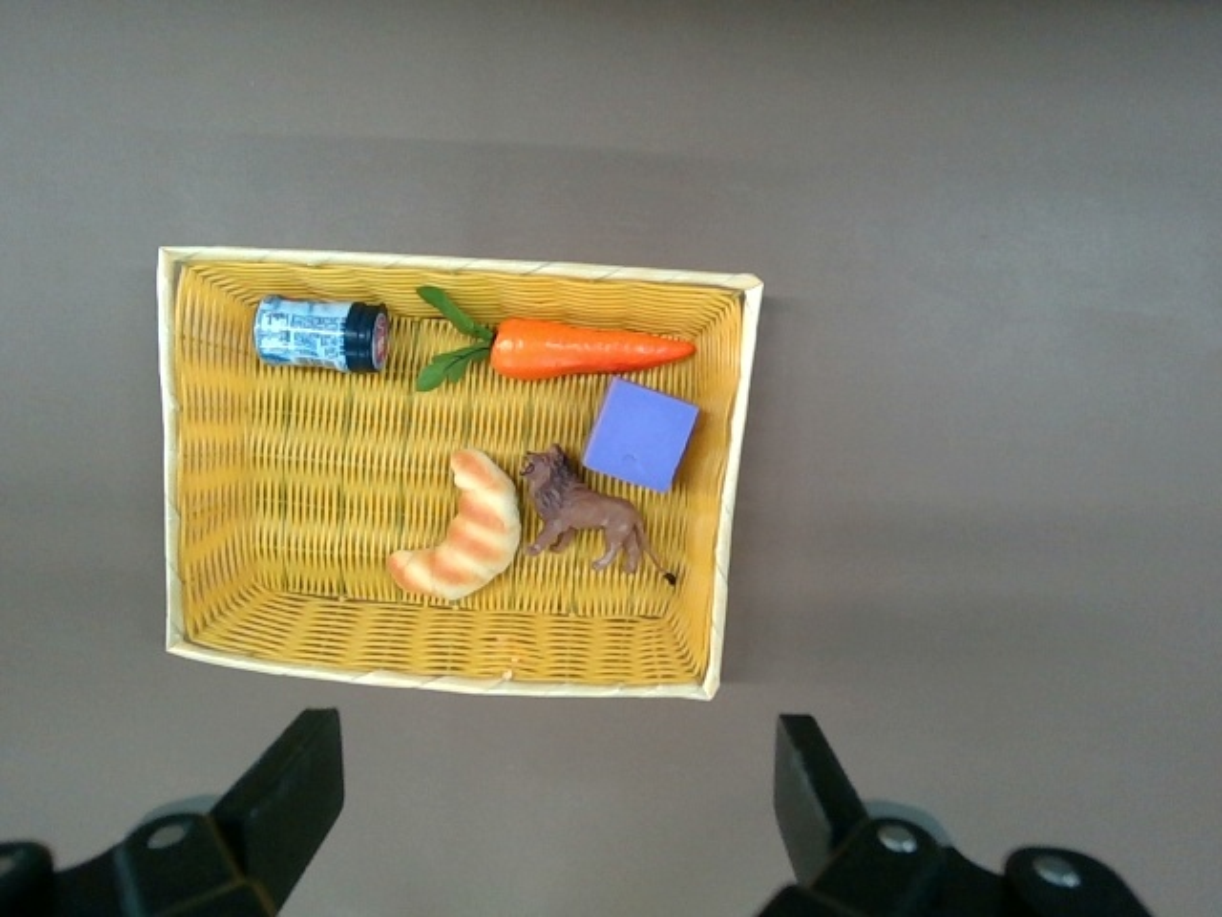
please estimate depth for the yellow basket Somewhere near 0.556 m.
narrower than 0.8 m, the yellow basket? (Y/N) Y
